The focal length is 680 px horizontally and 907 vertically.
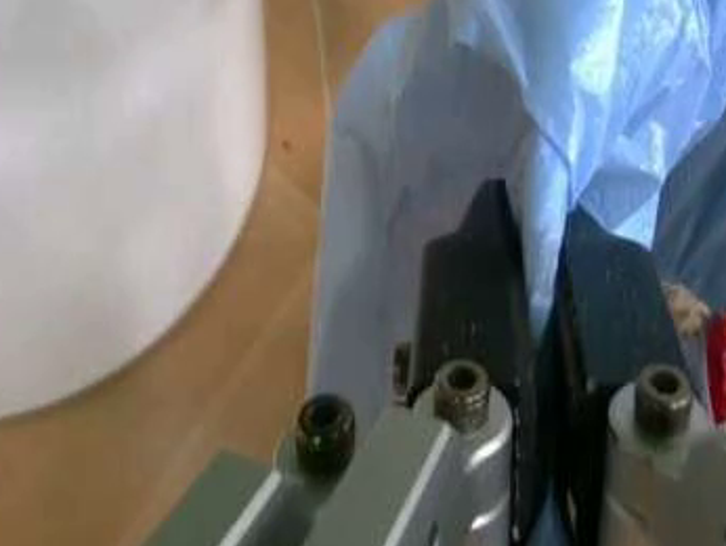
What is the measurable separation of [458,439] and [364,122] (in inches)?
3.41

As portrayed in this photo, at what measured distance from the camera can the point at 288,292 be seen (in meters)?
0.48

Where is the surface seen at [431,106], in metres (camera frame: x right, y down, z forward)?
(0.014, -0.025, 0.134)

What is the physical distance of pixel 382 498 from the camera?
74mm

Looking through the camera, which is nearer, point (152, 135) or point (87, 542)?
point (152, 135)

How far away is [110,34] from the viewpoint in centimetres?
29.6

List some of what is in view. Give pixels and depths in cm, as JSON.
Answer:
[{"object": "white pot", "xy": [11, 72], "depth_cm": 27.7}]

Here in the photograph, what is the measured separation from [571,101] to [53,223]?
294 millimetres

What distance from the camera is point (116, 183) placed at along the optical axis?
0.35 metres

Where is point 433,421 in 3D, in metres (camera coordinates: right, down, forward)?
(0.009, 0.013, 0.081)

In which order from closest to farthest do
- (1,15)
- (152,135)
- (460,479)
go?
(460,479) < (1,15) < (152,135)

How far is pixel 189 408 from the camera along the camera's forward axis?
0.44m

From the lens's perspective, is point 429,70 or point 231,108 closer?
point 429,70

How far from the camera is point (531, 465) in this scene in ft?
0.31

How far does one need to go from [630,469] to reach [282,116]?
0.47 m

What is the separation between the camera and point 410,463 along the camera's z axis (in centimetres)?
7.7

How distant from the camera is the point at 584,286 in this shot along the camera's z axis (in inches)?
3.95

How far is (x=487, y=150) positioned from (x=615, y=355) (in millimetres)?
44
